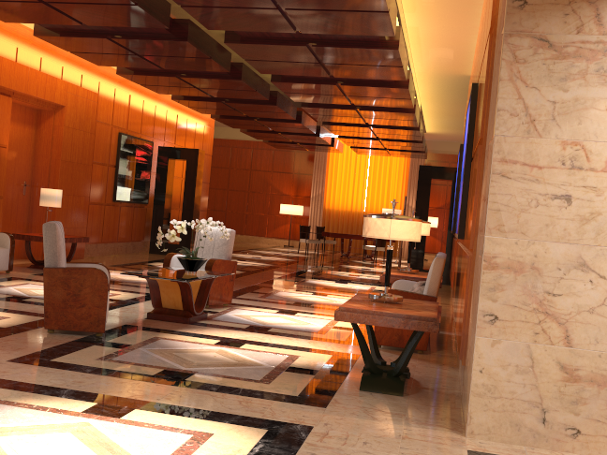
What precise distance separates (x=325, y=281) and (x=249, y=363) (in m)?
9.17

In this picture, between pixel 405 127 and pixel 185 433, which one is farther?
pixel 405 127

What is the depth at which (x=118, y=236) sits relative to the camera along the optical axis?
57.4 ft

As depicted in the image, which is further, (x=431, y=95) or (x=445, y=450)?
(x=431, y=95)

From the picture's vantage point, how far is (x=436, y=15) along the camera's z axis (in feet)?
38.8

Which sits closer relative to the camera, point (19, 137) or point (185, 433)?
point (185, 433)

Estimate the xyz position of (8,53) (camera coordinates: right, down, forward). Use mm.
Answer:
(-4530, -2677, 12432)

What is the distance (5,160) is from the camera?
41.4 ft

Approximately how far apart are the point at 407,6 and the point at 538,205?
23.3 ft

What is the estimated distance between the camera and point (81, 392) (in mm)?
5084

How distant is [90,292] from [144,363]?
1184 mm

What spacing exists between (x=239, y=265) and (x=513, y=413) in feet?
43.1

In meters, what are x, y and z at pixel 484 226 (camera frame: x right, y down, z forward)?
(1.08, -0.01, 5.10)

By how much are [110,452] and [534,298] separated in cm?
257

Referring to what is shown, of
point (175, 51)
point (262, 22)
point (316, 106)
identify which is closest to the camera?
point (262, 22)

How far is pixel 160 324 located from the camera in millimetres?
8250

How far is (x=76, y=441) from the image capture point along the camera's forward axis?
408cm

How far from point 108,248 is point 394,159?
48.0 feet

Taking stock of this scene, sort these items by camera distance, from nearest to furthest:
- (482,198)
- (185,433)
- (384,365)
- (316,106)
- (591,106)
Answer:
(185,433) < (591,106) < (482,198) < (384,365) < (316,106)

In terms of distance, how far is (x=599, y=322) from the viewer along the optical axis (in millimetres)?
4902

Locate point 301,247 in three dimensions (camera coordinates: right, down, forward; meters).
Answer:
(-0.10, 0.73, 30.21)

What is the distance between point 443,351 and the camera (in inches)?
330

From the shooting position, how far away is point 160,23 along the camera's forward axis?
9.49 metres
